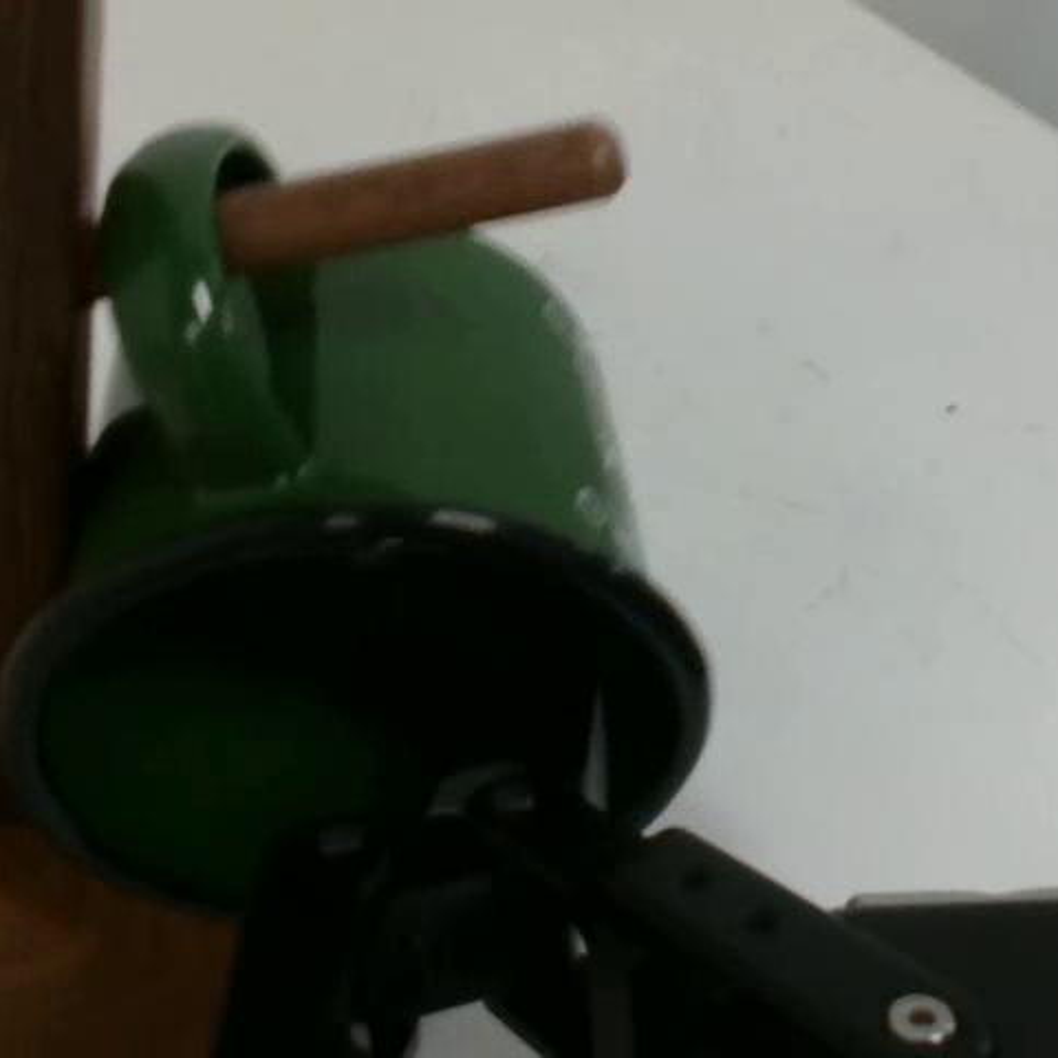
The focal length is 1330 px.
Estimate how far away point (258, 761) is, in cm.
18.4
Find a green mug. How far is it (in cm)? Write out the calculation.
Pixel: (327, 428)
Opposite edges: (84, 489), (679, 617)
Apparent size = sqrt((679 - 84)^2 + (617 - 489)^2) = 609 px
Actual size: about 7.5 cm
Depth = focal length * actual size / apparent size = 1330 * 7.5 / 609 = 16.4 cm
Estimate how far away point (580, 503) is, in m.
0.167
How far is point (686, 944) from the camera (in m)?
0.109
